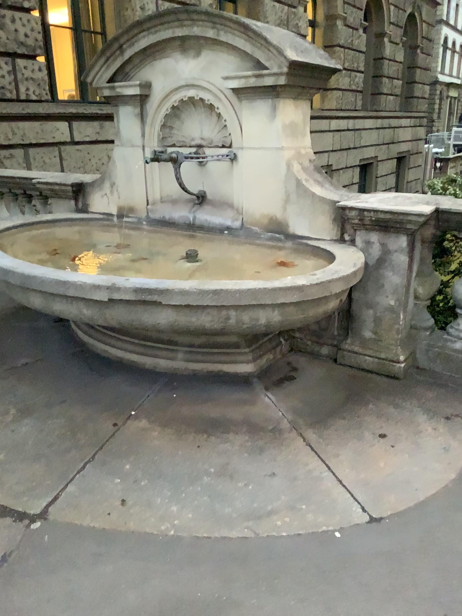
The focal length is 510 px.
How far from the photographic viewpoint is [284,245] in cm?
347

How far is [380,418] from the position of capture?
9.04 ft

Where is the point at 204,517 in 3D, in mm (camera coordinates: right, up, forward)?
(-103, -878, 2074)

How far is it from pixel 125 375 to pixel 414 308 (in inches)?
74.1

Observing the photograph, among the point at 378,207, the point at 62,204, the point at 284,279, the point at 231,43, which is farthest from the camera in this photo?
the point at 62,204

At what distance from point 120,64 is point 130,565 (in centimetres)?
329

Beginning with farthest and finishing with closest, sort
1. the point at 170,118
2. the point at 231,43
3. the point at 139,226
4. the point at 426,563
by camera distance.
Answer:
the point at 139,226 > the point at 170,118 > the point at 231,43 > the point at 426,563

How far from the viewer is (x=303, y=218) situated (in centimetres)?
333

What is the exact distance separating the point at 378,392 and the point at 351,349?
1.22 feet

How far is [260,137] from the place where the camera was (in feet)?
11.0

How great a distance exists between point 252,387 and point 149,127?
6.99ft

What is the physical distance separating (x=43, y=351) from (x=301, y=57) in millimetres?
2572

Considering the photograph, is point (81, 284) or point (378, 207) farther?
point (378, 207)

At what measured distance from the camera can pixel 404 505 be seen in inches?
84.0

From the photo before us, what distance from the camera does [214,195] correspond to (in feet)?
12.5

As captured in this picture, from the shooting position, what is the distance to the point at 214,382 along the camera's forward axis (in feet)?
10.3

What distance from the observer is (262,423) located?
2727mm

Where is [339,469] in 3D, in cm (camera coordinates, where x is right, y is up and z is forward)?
(50, -77, 235)

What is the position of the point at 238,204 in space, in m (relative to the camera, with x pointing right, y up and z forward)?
(0.06, 0.69, 3.62)

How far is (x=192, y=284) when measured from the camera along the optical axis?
98.2 inches

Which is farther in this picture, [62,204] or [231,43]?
[62,204]

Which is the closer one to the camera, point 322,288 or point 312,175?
point 322,288

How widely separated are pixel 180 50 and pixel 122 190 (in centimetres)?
119
